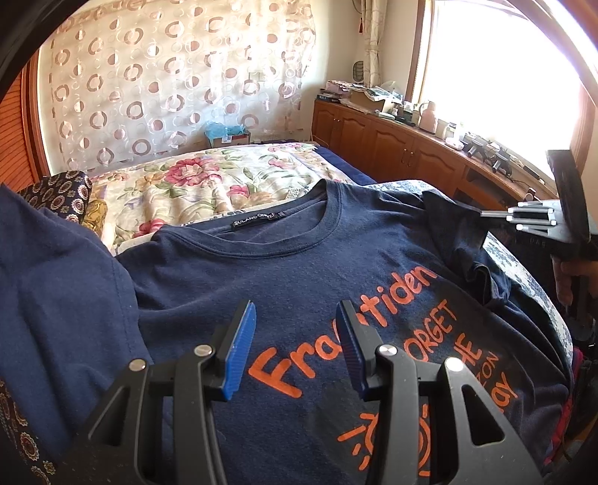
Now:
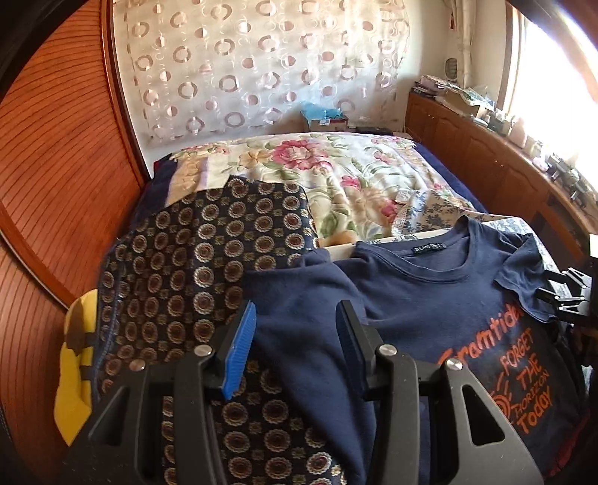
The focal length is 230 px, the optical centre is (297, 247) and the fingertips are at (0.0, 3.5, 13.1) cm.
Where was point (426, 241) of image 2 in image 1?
[256, 213]
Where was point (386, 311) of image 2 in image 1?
[178, 298]
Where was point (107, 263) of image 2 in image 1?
out of view
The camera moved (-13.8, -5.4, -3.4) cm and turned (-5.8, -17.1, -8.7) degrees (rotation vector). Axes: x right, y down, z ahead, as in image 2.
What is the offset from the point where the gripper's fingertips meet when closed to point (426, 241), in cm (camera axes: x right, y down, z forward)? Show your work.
In image 1: (256, 213)
Lens distortion: too large to triangulate
Depth by eye ≈ 27.6 cm
Right of the camera ≈ 17.5 cm
Down from the camera ≈ -0.8 cm
From the fingertips = (right, down, depth) - fingertips = (17.5, -0.8, 27.6) - (0.0, 3.5, 13.1) = (17.5, -4.3, 14.5) cm
Is that point where the fingertips would close? no
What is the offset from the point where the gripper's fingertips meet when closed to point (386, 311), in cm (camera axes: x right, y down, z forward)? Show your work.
In image 1: (178, 298)
Lens distortion: too large to triangulate
Depth by eye ≈ 21.6 cm
Right of the camera ≈ 9.1 cm
Down from the camera ≈ 6.5 cm
From the fingertips = (right, down, depth) - fingertips = (9.1, 6.5, 21.6) - (0.0, 3.5, 13.1) = (9.1, 3.0, 8.5) cm
Is that point where the fingertips would close? no
